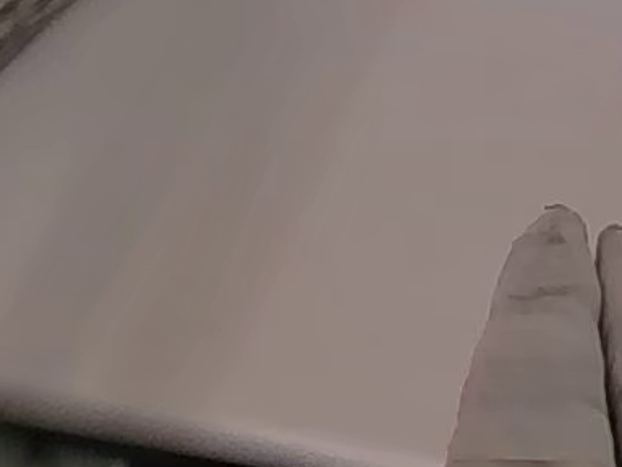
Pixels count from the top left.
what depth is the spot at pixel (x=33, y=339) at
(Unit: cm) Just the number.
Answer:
60.7
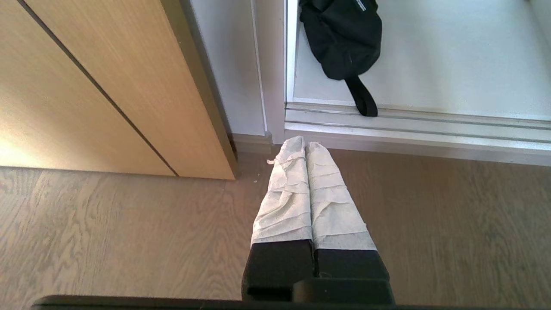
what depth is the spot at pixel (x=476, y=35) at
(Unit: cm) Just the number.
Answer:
87.4
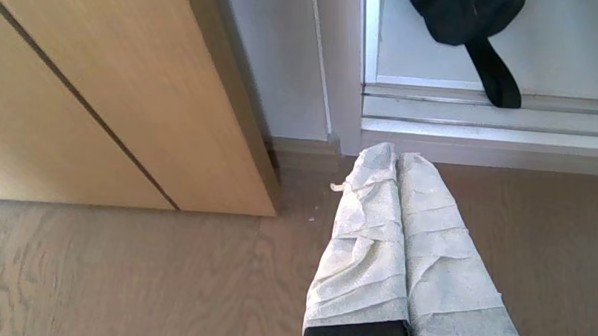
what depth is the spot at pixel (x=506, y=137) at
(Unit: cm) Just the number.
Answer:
71.9
